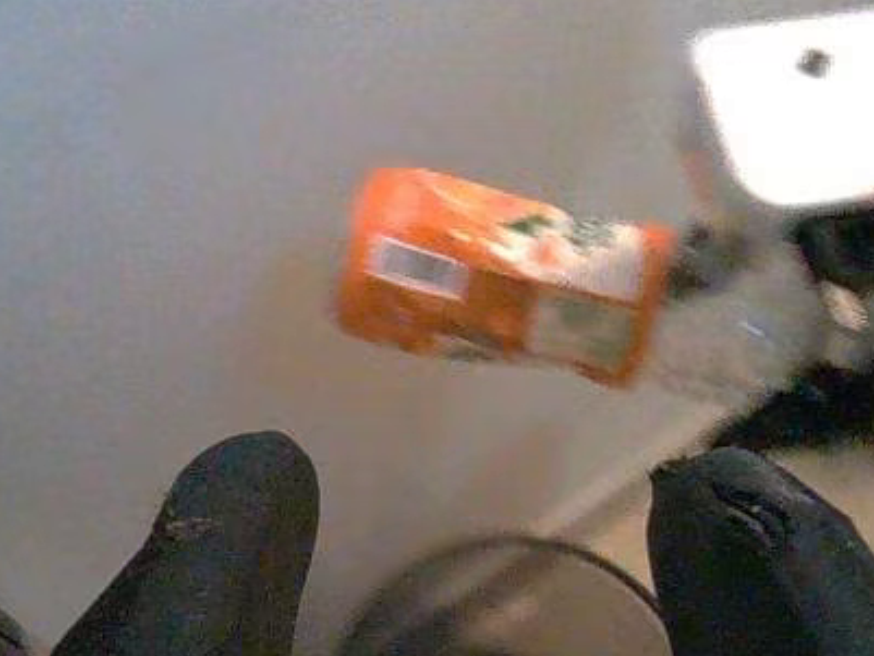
Does a 2cm opening suffice to grasp the plastic bottle at pixel (x=469, y=271) across its width? Write 1 for yes and 0 for no.

0

The plastic bottle at pixel (x=469, y=271), length end to end? (in centimetres)

12.9cm

Where along the depth axis is the plastic bottle at pixel (x=469, y=271), counting from the camera? (in centimetres)

24.7cm

